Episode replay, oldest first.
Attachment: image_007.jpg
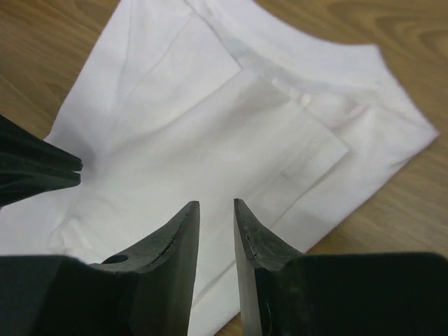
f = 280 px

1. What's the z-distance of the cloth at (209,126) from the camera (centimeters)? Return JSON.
{"answer_cm": 22.8}
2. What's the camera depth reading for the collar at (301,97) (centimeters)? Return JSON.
{"answer_cm": 20.3}
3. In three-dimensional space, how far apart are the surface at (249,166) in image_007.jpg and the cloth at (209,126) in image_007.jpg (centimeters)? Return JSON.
{"answer_cm": 4.8}
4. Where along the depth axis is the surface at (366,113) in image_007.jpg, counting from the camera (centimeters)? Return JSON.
{"answer_cm": 18.7}
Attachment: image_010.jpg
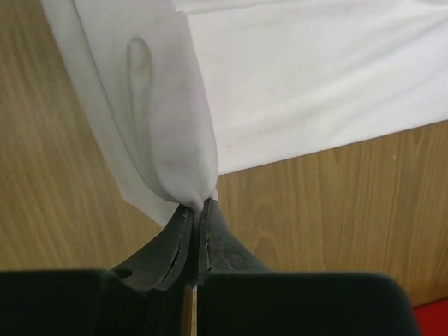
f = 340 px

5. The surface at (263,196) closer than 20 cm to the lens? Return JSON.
{"answer": false}
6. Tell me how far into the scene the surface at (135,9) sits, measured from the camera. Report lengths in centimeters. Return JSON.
{"answer_cm": 16.2}
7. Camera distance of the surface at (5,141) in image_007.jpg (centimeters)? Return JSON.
{"answer_cm": 19.3}
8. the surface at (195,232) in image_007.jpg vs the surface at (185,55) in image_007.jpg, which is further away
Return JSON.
{"answer": "surface at (185,55) in image_007.jpg"}
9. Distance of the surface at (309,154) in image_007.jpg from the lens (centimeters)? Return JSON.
{"answer_cm": 20.0}
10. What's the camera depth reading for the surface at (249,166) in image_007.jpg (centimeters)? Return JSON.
{"answer_cm": 21.5}
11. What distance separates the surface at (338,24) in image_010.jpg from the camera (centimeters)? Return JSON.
{"answer_cm": 22.7}
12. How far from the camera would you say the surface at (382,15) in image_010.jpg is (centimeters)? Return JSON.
{"answer_cm": 23.2}
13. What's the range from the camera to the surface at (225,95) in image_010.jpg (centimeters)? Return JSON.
{"answer_cm": 23.0}
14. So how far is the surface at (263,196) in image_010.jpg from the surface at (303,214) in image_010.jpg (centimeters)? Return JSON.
{"answer_cm": 4.4}
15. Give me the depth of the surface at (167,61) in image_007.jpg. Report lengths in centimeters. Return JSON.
{"answer_cm": 24.5}
